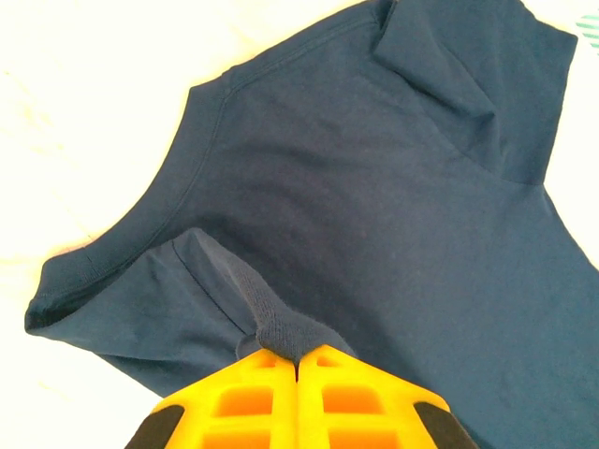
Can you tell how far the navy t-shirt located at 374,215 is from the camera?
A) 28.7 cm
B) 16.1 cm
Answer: A) 28.7 cm
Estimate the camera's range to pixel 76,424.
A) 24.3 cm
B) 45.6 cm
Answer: A) 24.3 cm
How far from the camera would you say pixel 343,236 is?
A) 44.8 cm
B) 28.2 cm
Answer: B) 28.2 cm
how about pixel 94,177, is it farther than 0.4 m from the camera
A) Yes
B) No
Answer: B) No
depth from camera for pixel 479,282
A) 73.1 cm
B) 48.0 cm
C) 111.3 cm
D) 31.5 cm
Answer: D) 31.5 cm
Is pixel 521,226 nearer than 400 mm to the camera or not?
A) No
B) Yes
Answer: B) Yes
